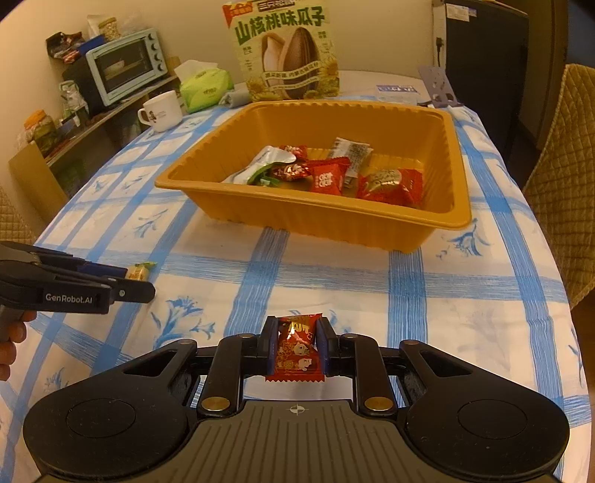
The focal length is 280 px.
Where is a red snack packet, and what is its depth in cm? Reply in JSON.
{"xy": [296, 363], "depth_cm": 12.4}
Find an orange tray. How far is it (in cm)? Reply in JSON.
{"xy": [405, 136], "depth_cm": 30.1}
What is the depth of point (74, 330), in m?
0.217
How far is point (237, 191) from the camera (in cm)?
20.5
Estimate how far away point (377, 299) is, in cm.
19.9
